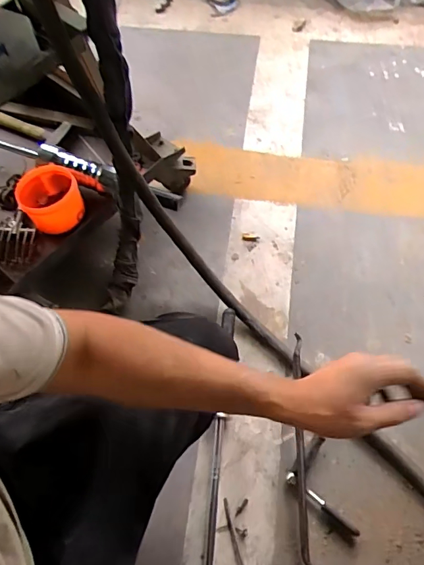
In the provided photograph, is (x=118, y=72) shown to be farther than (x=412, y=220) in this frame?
No

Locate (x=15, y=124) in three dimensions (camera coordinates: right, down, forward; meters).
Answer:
(-0.393, -0.315, 0.891)

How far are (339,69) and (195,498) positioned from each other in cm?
110.8

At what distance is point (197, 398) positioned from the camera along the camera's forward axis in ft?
1.431

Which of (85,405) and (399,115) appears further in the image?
(399,115)

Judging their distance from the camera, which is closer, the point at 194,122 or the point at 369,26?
the point at 194,122

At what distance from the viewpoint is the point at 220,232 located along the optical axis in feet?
3.296

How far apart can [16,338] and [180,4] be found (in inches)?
44.33

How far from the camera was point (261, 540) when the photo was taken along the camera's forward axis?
74.9 cm

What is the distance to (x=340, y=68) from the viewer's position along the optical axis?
1.212 m

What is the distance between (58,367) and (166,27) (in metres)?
1.072

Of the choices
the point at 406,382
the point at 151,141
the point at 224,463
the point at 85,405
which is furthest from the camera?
the point at 151,141

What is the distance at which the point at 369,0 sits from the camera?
1.261 metres

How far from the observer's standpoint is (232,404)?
0.438 m

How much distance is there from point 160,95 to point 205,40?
0.209 meters

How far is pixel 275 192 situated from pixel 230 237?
168 mm

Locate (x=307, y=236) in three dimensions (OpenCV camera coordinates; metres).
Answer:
(0.215, -0.105, 1.008)

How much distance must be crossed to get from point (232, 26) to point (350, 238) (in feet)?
2.228

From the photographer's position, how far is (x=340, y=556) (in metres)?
0.749

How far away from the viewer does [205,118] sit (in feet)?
3.624

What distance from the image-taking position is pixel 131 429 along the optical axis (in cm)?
51.4

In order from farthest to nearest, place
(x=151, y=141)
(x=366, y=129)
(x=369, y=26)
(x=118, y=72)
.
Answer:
(x=369, y=26)
(x=366, y=129)
(x=151, y=141)
(x=118, y=72)

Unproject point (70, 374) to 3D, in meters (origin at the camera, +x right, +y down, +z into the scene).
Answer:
(-0.130, 0.084, 0.410)
